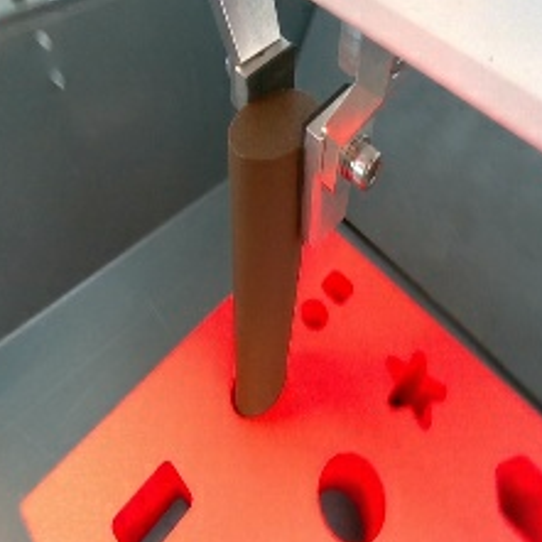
Given the spot at column 410, row 290 and the spot at column 253, row 415, return the one farther from the camera.
(a) the spot at column 410, row 290
(b) the spot at column 253, row 415
a
Which of the spot at column 535, row 8 or the spot at column 121, row 67 is the shorter distance from the camera?
(a) the spot at column 121, row 67
(b) the spot at column 535, row 8
b
How far is the spot at column 40, row 204 from where the picture was taken?
(a) 28 centimetres
(b) 13 centimetres
a
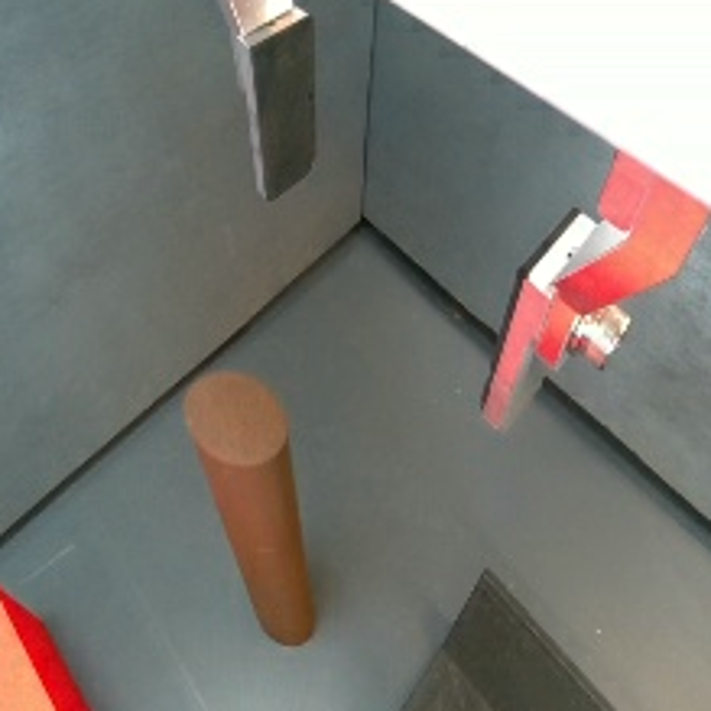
Given the spot at column 361, row 637 and the spot at column 280, row 27, return the one farther from the camera.
(a) the spot at column 280, row 27
(b) the spot at column 361, row 637
b
Which of the spot at column 118, row 212 or the spot at column 319, row 693 is the shorter distance from the camera?
(a) the spot at column 118, row 212
(b) the spot at column 319, row 693
b
How far is the spot at column 167, row 586 from where the picture was taken?
(a) 28 centimetres
(b) 13 centimetres
a
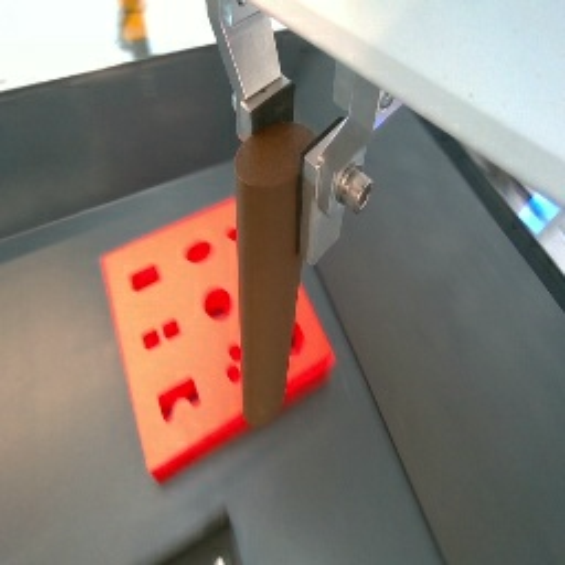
Given the spot at column 371, row 336 and the spot at column 440, row 495, return the one farther from the camera.
(a) the spot at column 440, row 495
(b) the spot at column 371, row 336
b
Which of the spot at column 517, row 250 or the spot at column 358, row 270 is the shorter distance from the camera?
(a) the spot at column 358, row 270
(b) the spot at column 517, row 250
b
How far is the spot at column 252, row 148 from where the picture was taken?
(a) 96 centimetres
(b) 25 centimetres
(c) 13 centimetres
(d) 49 centimetres
c
